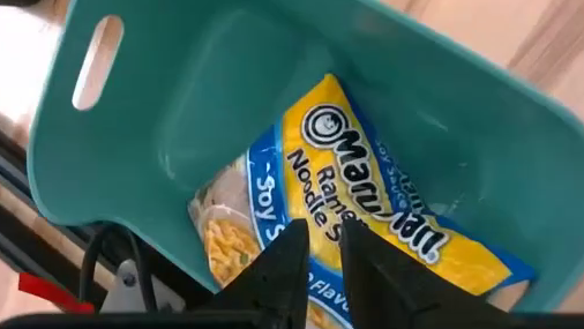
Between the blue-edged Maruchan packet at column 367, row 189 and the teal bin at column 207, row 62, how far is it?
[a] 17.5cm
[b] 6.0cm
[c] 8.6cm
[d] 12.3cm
d
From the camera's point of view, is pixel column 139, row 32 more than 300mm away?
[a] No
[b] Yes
a
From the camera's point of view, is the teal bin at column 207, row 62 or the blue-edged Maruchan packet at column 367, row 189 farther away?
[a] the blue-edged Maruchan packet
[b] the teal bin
b
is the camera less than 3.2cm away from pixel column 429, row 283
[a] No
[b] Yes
a
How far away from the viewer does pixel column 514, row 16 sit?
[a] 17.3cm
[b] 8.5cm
a
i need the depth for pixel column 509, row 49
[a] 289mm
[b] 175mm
b
